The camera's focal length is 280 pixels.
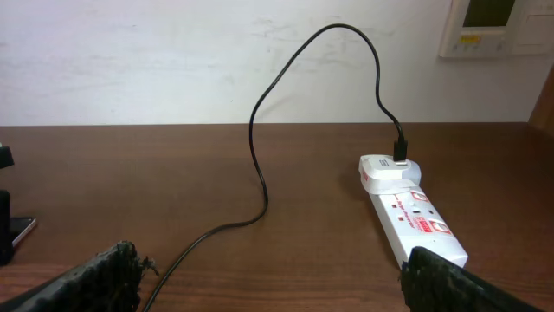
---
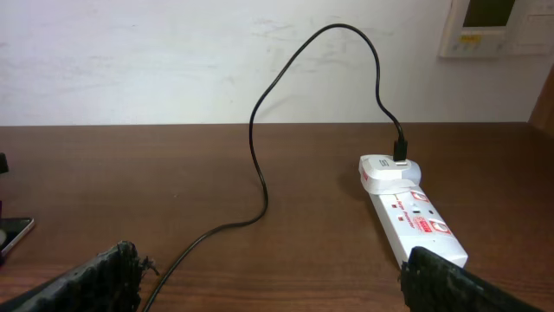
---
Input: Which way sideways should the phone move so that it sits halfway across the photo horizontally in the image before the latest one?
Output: right
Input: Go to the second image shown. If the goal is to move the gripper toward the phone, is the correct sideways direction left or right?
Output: left
